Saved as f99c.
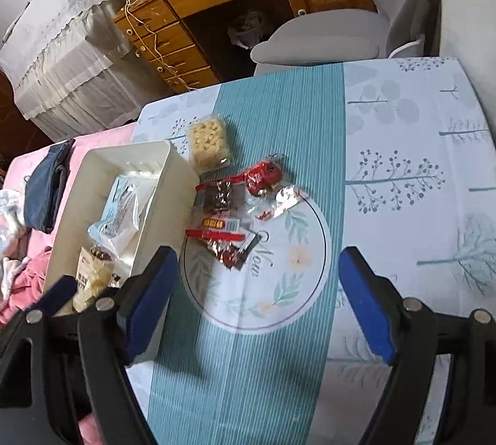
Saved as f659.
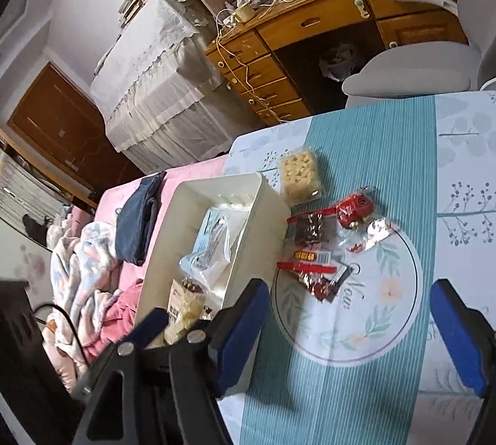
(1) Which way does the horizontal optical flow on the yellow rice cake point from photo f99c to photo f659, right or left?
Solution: Right.
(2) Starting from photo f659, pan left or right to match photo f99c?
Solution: Right.
